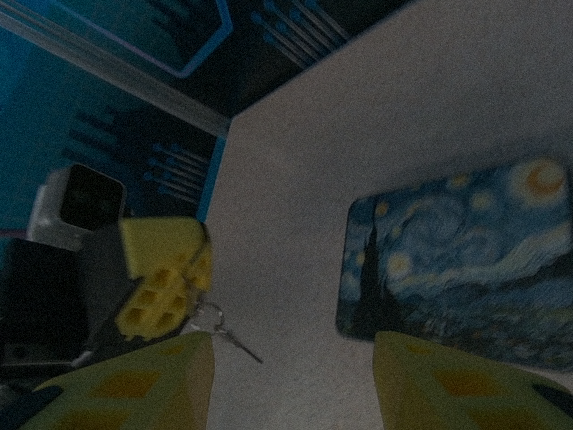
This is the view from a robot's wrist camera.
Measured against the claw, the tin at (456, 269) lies right.
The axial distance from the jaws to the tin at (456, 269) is 13.1 centimetres.
